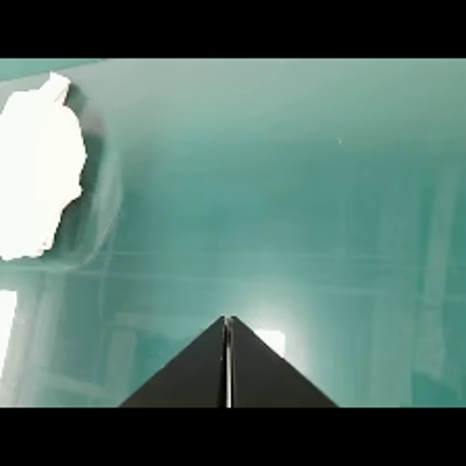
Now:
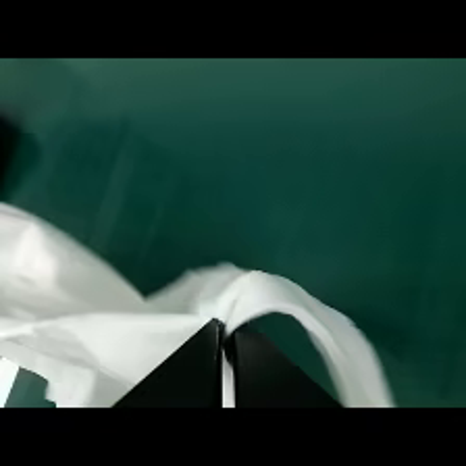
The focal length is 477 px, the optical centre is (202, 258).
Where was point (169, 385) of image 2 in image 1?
on the gripper
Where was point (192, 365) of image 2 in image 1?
on the gripper
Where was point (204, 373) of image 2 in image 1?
on the gripper
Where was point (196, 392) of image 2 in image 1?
on the gripper
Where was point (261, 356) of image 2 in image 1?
on the gripper
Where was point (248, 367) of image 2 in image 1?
on the gripper
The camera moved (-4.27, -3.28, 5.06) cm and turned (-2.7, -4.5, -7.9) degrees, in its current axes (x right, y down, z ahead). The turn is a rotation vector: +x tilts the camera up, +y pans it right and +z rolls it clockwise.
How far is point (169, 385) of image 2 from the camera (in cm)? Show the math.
Same point in image 1: it moves with the camera, so can't triangulate
Depth by eye ≈ 11.2 cm
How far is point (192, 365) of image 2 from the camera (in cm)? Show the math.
Same point in image 1: it moves with the camera, so can't triangulate
Depth by eye ≈ 12.4 cm
